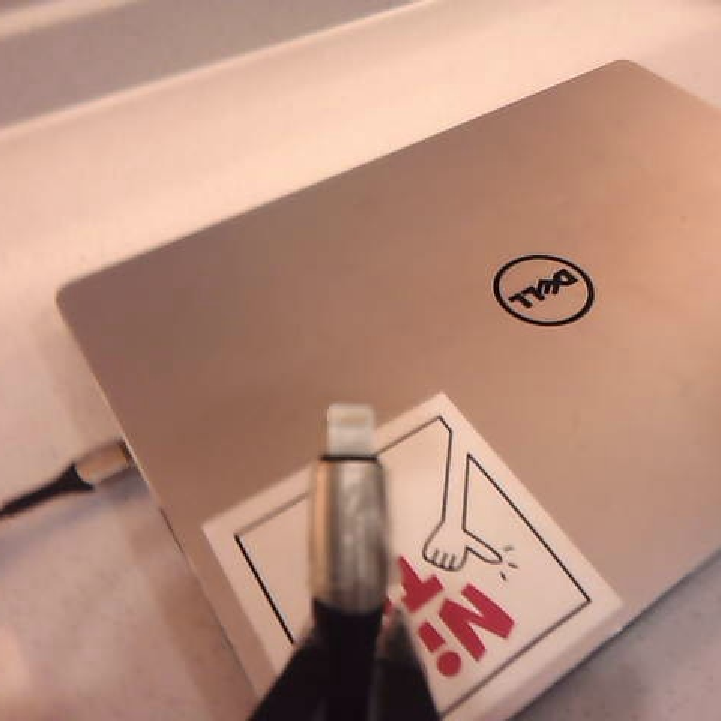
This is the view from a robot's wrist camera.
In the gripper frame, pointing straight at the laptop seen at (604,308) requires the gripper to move down.
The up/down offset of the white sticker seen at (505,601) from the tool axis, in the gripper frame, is 75mm down.
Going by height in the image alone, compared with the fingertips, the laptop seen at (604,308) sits higher.
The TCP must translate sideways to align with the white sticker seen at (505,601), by 31mm right.
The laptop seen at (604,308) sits 266mm from the camera.
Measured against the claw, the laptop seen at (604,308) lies right.
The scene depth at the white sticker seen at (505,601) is 194mm.
